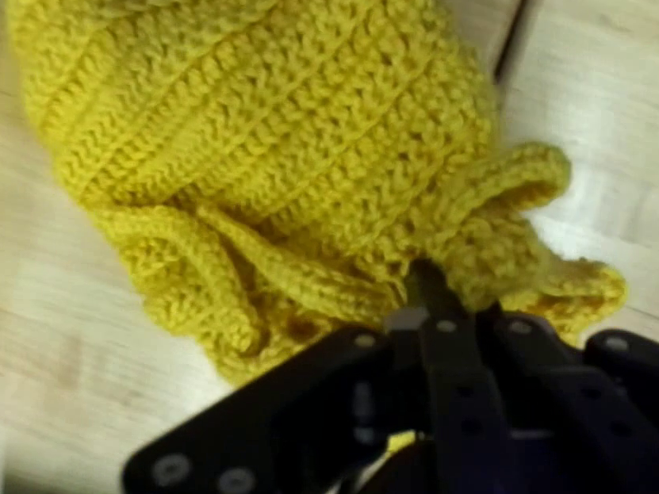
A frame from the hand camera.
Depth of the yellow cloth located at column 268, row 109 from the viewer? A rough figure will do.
0.18 meters
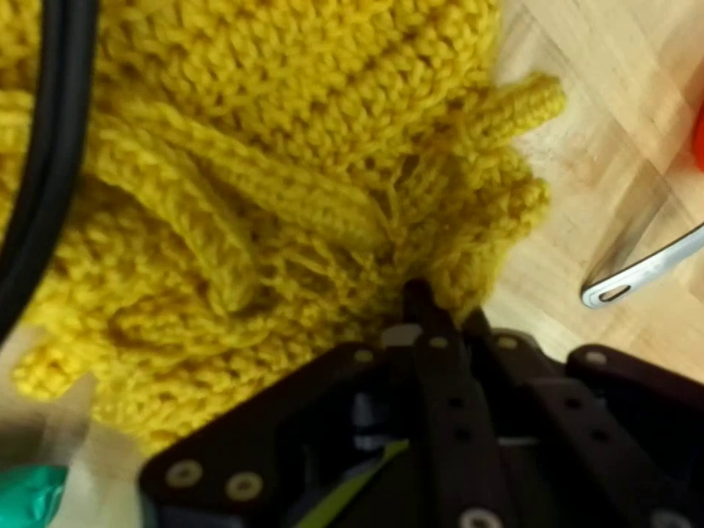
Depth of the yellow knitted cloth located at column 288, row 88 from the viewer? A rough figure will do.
0.15 meters
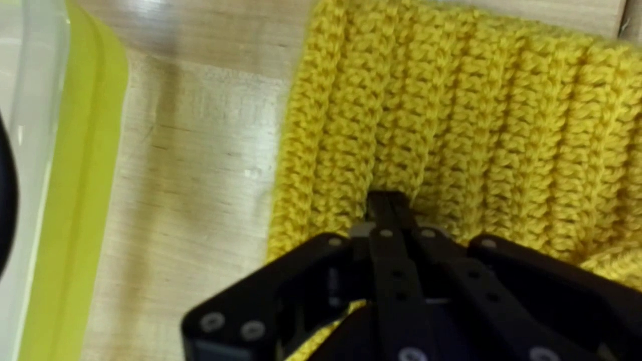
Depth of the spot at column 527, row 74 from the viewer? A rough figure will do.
0.15 meters
